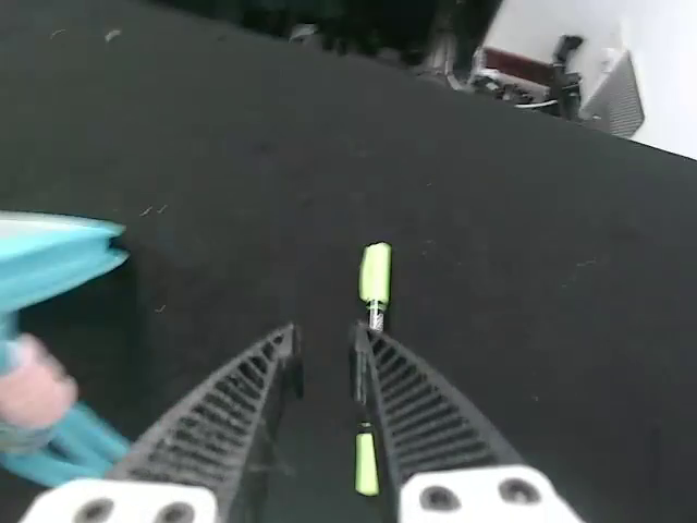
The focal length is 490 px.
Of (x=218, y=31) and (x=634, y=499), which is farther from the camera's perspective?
(x=218, y=31)

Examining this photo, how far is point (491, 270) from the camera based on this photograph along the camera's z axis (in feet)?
1.01

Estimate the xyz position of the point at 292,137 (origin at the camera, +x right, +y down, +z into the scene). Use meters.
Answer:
(-0.035, -0.082, 0.346)

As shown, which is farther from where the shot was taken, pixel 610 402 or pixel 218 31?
pixel 218 31

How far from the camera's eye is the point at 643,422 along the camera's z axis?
0.886ft

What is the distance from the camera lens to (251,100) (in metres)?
0.36

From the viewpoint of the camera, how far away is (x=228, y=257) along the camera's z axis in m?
0.29

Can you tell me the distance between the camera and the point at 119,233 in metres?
0.29

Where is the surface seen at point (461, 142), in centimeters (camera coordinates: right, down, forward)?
(8.7, -8.2, 36.3)

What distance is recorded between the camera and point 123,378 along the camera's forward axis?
0.25 metres

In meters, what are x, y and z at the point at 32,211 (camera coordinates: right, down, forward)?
(-0.179, -0.025, 0.286)

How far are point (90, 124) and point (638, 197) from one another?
0.38 metres

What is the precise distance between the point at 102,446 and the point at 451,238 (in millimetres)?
223

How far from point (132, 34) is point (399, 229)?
258 millimetres

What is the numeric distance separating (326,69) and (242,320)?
0.22m

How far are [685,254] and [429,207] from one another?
176 mm

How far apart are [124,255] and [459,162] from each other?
0.23 metres

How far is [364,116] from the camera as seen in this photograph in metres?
0.37

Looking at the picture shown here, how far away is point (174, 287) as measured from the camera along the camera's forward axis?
27.6 centimetres

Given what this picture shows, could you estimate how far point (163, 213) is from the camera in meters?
0.30
